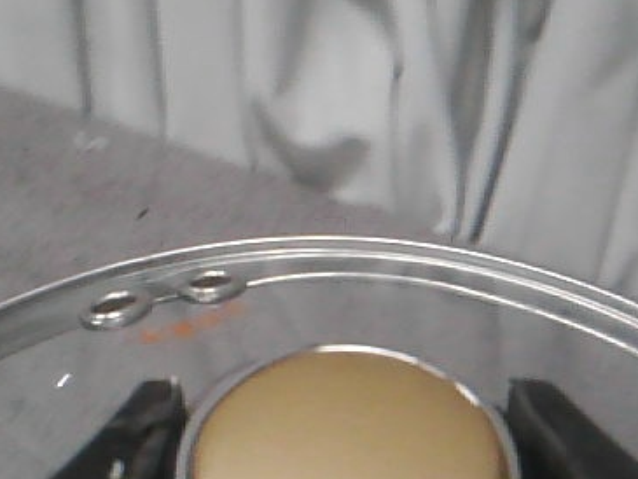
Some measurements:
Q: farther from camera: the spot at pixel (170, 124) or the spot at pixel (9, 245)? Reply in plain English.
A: The spot at pixel (170, 124) lies farther out.
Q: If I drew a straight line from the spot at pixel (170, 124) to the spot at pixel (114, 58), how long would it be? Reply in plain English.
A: Straight line: 56 mm.
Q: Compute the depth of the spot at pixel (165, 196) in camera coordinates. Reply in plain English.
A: It's 552 mm away.
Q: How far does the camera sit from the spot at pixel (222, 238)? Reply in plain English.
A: About 528 mm from the camera.
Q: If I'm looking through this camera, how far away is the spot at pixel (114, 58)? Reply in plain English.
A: Approximately 579 mm.
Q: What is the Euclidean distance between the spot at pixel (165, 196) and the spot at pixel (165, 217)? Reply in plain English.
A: That's roughly 23 mm.
